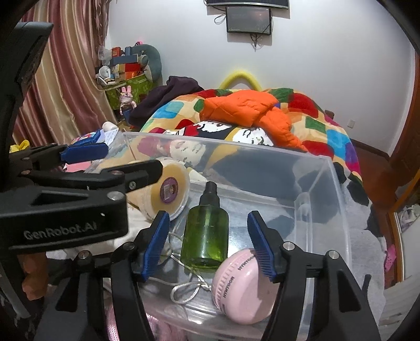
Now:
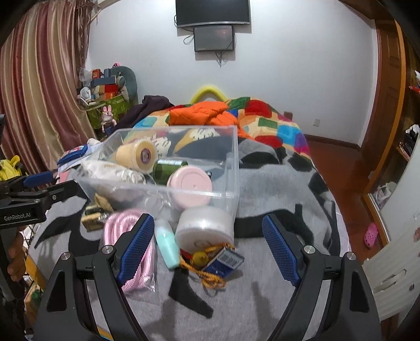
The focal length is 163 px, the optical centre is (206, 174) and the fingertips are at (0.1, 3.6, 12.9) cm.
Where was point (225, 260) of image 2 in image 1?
out of view
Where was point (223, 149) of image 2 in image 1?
[290, 179]
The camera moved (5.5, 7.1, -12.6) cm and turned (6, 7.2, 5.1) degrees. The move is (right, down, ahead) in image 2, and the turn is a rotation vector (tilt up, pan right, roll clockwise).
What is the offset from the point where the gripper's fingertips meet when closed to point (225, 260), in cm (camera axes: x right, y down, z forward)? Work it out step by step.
Match in image 1: out of view, so can't triangulate
Depth by eye ≈ 14.9 cm
Right of the camera ≈ 1.9 cm
Down from the camera ≈ 8.8 cm
From the fingertips = (right, down, depth) − fingertips = (1.9, 8.8, 14.9) − (0.1, 3.6, 12.9) = (1.8, 5.2, 2.0) cm
Between the fingers? no
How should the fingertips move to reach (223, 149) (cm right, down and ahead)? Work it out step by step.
Match in image 1: (290, 179)
Lens distortion: too large to triangulate
Depth by eye ≈ 30.6 cm
Right of the camera = (x − centre x) × depth ÷ focal length = (223 − 206) × 30.6 ÷ 163 = 3.2 cm
Down from the camera = (y − centre y) × depth ÷ focal length = (149 − 174) × 30.6 ÷ 163 = -4.7 cm
From the fingertips = (right, down, depth) − fingertips = (3.2, -4.7, 30.6) − (0.1, 3.6, 12.9) = (3.1, -8.3, 17.7) cm
Between the fingers? no
